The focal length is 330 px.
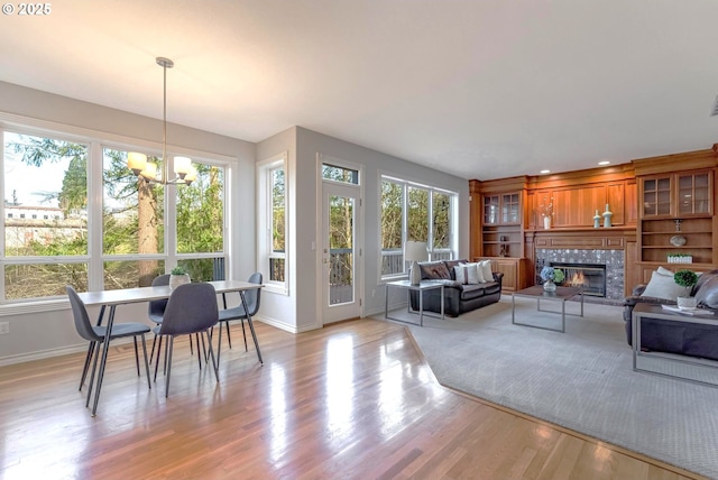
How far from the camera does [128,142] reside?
397 centimetres

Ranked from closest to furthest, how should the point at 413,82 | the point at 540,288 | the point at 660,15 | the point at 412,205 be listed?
the point at 660,15, the point at 413,82, the point at 540,288, the point at 412,205

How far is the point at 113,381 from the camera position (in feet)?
9.40

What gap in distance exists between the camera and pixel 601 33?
242 cm

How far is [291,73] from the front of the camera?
3.03m

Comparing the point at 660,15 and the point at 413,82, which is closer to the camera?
the point at 660,15

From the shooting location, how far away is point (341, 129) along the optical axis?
4543mm

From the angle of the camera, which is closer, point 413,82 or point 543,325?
point 413,82

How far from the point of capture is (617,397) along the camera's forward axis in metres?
2.60

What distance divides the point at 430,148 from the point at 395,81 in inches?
96.1

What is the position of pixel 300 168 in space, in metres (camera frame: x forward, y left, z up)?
(4.47, 0.79, 0.96)

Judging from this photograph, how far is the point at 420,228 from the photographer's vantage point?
6.85 meters

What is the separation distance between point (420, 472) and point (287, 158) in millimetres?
3872

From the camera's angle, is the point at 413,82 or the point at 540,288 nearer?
the point at 413,82

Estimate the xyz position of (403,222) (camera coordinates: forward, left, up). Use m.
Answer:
(6.34, -0.84, 0.33)

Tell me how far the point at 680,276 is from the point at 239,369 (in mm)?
4516

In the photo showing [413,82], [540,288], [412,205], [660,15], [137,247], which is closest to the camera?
[660,15]

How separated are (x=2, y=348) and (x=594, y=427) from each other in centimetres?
510

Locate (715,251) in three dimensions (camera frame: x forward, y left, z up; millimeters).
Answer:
(5613, -5996, -198)

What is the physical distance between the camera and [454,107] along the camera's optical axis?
12.4ft

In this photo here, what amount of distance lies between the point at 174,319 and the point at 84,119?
2.68 m

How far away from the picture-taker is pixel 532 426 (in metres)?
2.21

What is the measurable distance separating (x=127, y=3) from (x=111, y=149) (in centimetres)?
237
